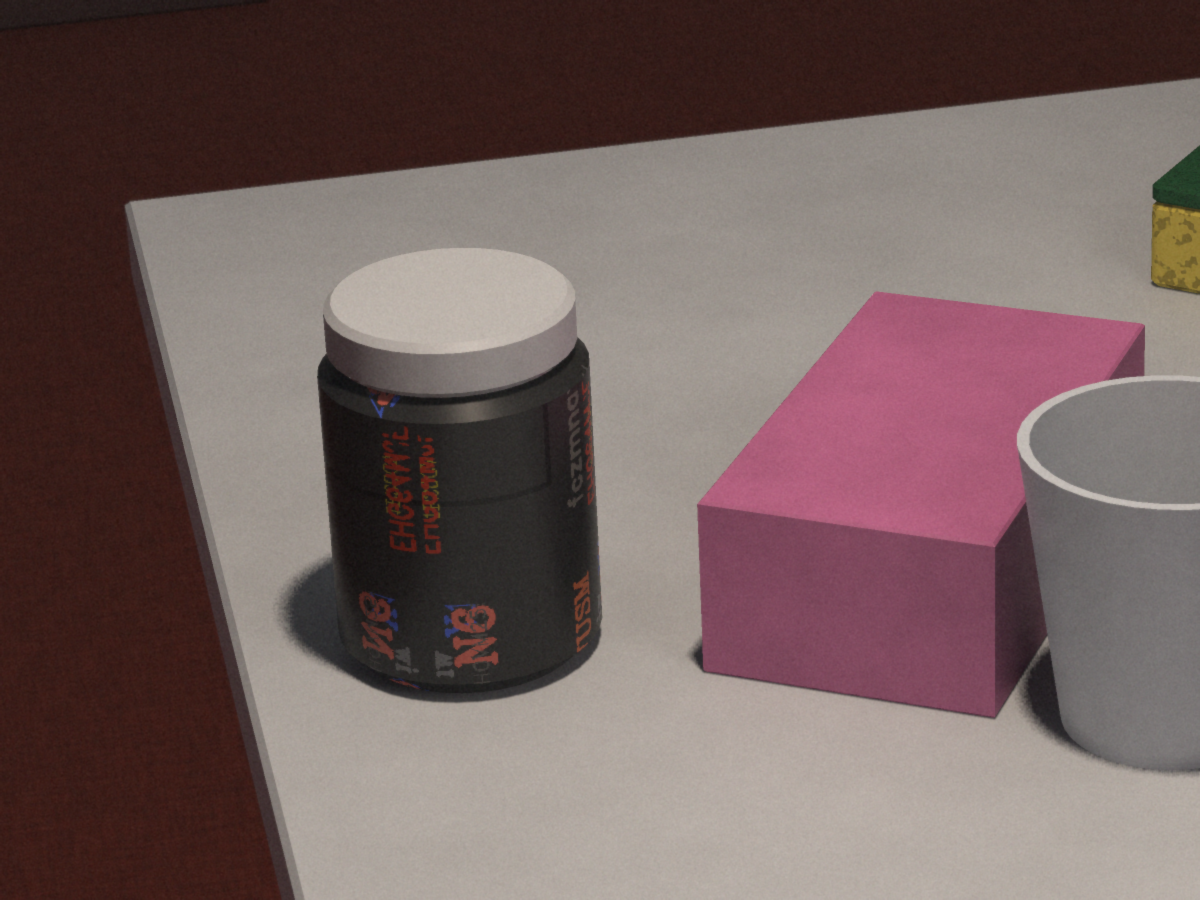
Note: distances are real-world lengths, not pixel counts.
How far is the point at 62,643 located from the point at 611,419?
50.42 inches

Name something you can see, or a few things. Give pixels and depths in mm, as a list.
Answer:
- box [897,506]: 1002 mm

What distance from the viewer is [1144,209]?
4.267ft

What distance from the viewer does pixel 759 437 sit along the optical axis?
1042 mm

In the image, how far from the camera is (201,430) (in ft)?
3.868

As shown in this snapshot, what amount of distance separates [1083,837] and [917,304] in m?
0.215

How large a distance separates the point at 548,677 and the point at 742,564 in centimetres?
6.2

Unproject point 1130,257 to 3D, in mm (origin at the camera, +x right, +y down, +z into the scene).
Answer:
(171, -62, 1265)

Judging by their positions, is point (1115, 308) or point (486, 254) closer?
point (486, 254)

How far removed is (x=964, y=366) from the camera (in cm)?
107.6

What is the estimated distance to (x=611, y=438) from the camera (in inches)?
45.73

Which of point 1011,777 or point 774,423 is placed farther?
point 774,423

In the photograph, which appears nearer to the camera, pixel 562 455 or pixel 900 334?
pixel 562 455

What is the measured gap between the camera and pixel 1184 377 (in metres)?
0.998

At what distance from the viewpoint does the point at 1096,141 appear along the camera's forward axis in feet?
4.453

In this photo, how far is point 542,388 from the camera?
3.268 feet

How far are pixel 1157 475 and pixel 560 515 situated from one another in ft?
0.503

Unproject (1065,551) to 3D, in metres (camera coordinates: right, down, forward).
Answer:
(0.113, 0.025, 0.956)
